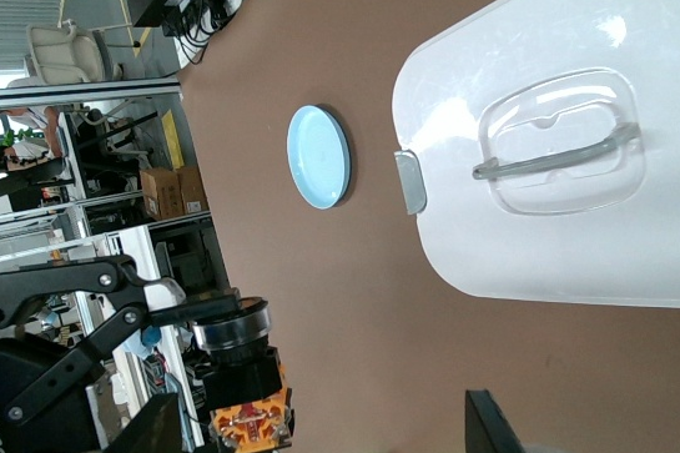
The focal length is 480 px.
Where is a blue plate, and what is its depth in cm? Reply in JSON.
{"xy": [320, 165], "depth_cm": 86.7}
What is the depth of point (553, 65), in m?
0.34
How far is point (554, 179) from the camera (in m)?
0.36
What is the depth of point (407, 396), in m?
0.83
